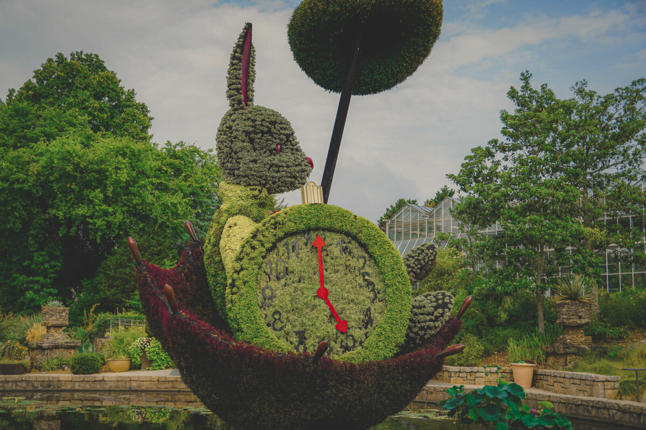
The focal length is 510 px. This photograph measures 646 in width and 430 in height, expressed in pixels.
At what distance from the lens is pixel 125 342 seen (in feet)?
48.1

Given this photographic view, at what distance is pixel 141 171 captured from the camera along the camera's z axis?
21.7 meters

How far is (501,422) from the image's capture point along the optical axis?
5.54 metres

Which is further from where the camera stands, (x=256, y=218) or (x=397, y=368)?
(x=256, y=218)

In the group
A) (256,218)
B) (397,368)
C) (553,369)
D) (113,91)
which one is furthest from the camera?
(113,91)

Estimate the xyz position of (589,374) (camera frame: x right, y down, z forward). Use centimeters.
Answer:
(497, 298, 945)

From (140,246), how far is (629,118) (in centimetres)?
1754

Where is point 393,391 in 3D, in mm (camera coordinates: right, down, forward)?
(648, 1618, 4633)

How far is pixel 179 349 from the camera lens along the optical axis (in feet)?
14.7

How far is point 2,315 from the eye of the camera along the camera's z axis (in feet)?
61.7

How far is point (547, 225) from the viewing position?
505 inches

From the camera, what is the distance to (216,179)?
23.3 metres

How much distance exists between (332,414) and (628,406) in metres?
6.11

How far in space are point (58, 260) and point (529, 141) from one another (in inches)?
752

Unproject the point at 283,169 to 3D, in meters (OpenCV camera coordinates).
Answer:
(-0.43, -0.50, 5.53)

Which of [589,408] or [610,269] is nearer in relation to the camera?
[589,408]

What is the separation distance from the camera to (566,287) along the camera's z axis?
39.0ft

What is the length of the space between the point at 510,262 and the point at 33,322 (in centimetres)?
1465

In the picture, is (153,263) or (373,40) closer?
(373,40)

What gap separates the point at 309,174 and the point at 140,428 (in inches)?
171

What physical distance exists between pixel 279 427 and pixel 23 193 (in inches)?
799

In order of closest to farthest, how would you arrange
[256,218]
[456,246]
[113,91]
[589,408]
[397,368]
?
[397,368] < [256,218] < [589,408] < [456,246] < [113,91]

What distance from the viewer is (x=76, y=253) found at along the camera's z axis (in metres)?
23.7
